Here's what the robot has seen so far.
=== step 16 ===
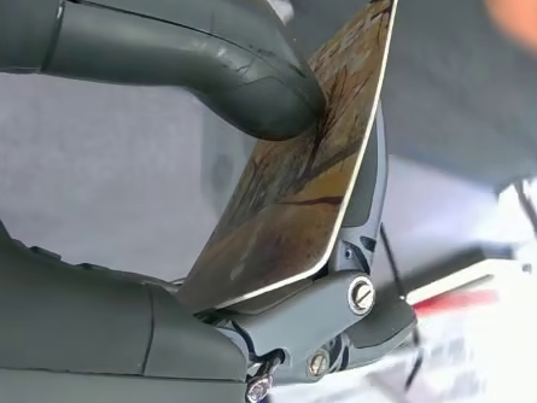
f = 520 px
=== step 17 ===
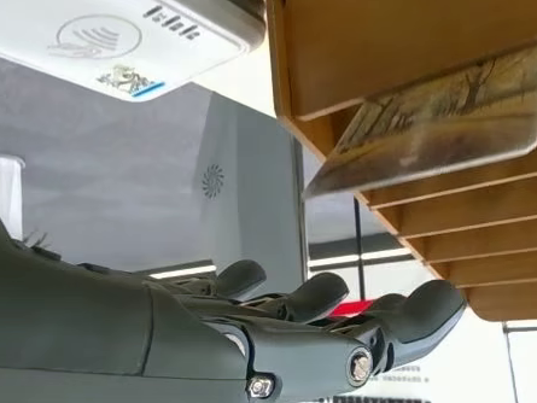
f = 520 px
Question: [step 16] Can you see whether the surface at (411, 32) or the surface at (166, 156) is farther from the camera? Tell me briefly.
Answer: Farther: the surface at (166, 156)

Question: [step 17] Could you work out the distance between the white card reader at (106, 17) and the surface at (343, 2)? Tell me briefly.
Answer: Looks like 0.3 ft.

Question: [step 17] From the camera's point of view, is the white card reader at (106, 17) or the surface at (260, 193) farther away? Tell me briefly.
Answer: The surface at (260, 193) is deeper.

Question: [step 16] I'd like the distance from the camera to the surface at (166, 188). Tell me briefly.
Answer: I'd estimate 8.8 ft.

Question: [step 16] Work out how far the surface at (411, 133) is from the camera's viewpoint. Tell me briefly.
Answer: The camera is 9.0 ft from the surface at (411, 133).

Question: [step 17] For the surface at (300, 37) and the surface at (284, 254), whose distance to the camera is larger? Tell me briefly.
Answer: The surface at (284, 254) lies farther out.

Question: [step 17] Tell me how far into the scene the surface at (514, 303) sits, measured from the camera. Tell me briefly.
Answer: 0.8 ft.

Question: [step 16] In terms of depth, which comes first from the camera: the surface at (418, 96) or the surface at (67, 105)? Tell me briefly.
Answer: That's the surface at (67, 105).

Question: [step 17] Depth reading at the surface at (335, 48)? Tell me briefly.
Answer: Depth: 0.5 ft.

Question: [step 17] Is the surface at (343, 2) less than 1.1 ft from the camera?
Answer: Yes

